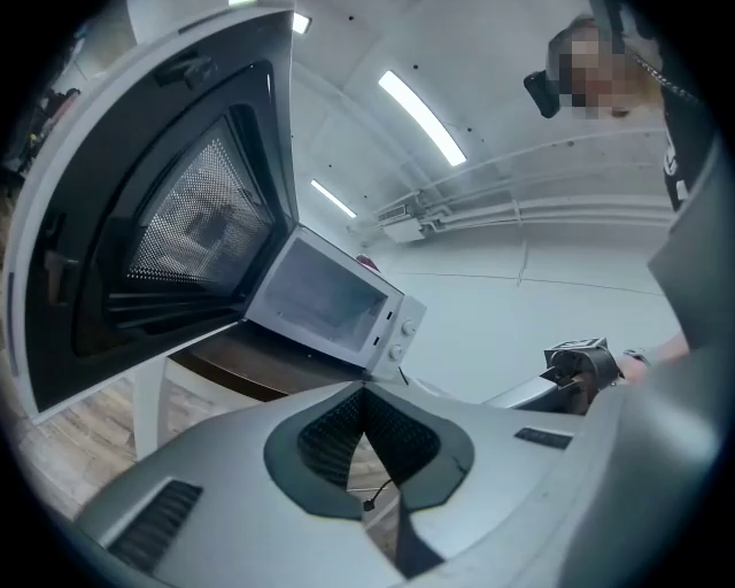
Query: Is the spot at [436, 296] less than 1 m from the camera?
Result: No
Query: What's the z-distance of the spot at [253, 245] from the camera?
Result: About 22.9 cm
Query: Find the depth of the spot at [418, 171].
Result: About 241.2 cm
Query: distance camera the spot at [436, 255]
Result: About 292.0 cm
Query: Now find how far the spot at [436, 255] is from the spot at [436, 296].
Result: About 86.2 cm
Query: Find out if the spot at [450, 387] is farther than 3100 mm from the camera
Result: No
